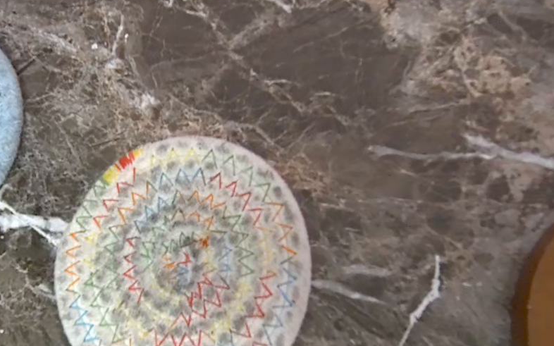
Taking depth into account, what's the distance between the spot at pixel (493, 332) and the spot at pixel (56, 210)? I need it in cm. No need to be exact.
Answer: They're about 18 cm apart.
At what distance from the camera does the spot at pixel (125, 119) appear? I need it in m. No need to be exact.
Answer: Somewhere near 0.21 m.
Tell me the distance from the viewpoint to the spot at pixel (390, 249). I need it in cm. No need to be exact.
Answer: Around 20 cm.
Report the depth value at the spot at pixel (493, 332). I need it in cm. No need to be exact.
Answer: Its depth is about 19 cm.
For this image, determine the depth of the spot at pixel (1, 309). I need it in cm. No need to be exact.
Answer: 19 cm from the camera.
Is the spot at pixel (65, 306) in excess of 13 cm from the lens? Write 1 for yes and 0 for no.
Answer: 1
